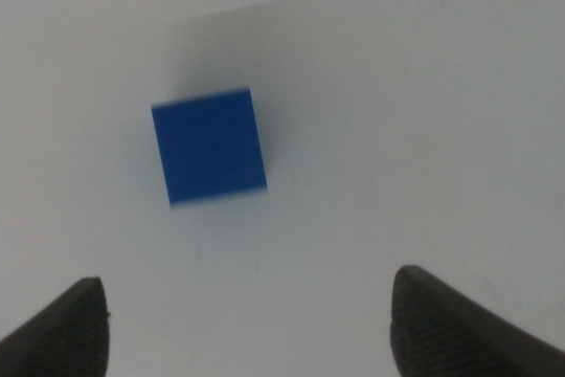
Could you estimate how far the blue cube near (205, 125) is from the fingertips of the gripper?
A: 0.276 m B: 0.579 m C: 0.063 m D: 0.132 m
D
